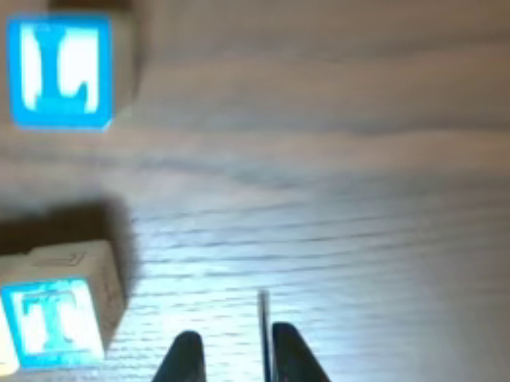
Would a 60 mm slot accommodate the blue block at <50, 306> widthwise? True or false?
true
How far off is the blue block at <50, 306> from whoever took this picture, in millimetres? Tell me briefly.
From the viewpoint of this photo, the blue block at <50, 306> is 205 mm away.
